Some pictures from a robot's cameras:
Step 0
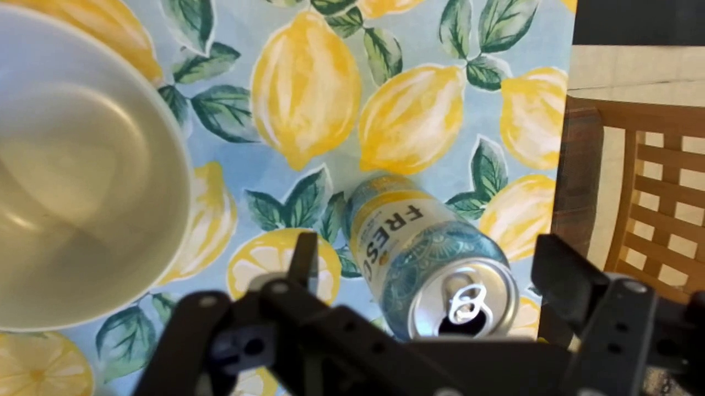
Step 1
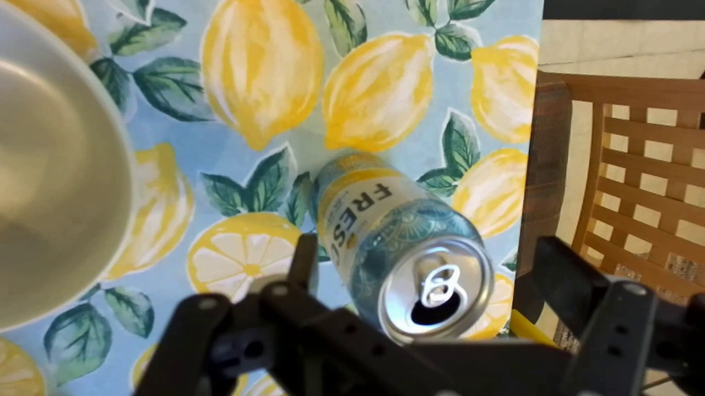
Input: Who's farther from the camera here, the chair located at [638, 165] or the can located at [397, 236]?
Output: The chair.
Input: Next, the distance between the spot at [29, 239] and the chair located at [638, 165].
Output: 752 mm.
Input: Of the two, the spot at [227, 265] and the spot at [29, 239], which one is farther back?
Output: The spot at [227, 265].
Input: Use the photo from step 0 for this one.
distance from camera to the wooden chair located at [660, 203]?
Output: 644 mm.
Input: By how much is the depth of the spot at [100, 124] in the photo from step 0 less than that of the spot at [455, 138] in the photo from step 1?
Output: 62 mm.
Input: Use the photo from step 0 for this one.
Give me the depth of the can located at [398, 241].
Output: 195 mm.
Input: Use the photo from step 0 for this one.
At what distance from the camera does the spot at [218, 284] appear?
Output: 277 mm.
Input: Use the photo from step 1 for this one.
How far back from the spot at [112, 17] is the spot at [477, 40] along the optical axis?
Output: 62 mm.
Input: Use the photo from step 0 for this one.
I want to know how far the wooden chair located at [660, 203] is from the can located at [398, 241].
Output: 647 mm.
